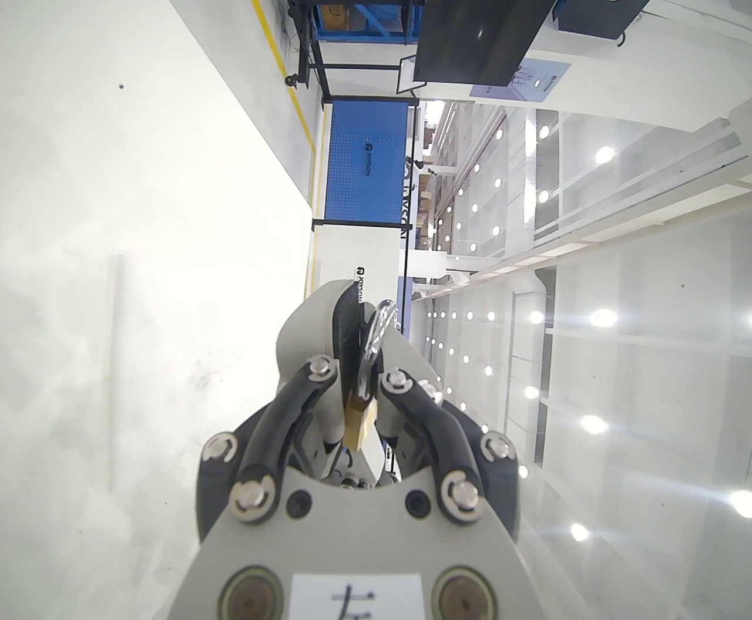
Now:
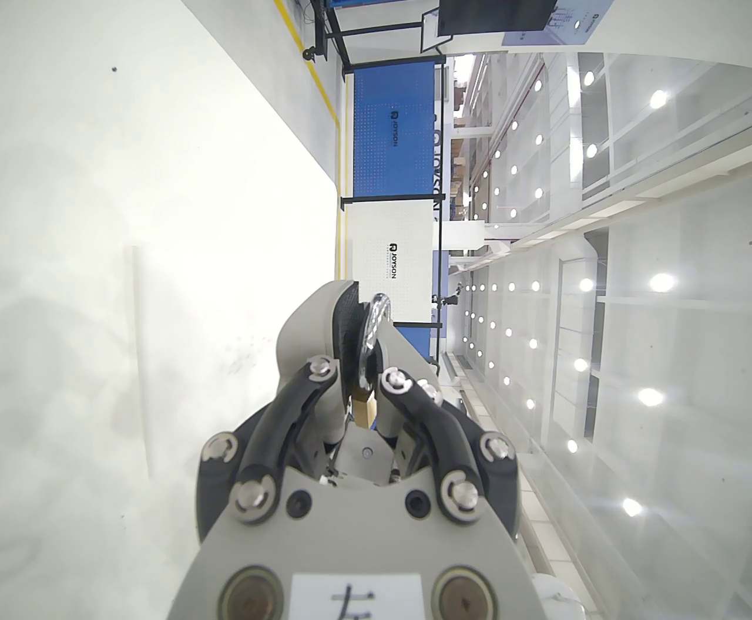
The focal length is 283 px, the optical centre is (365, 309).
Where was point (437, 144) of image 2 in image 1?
[406, 178]
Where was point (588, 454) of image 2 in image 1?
[538, 480]
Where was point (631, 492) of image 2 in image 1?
[578, 517]
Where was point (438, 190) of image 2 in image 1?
[405, 220]
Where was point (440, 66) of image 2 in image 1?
[413, 107]
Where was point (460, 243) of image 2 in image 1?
[424, 272]
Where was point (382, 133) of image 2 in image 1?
[356, 162]
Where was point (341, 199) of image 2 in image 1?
[312, 221]
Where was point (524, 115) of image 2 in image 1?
[485, 160]
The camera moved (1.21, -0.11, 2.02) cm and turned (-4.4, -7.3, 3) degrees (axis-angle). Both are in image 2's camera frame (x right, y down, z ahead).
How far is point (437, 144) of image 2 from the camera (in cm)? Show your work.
Same point in image 1: (406, 178)
Lens distortion: small
Without the rotation = (406, 178) rotated by (4.4, 7.3, -3) degrees = (438, 144)
Disparity in x = 438 - 437 = 1 px, too small to triangulate
Depth ~ 296.5 cm
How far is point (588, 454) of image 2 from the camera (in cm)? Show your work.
Same point in image 1: (538, 480)
Lens distortion: too large to triangulate
Depth ~ 452.0 cm
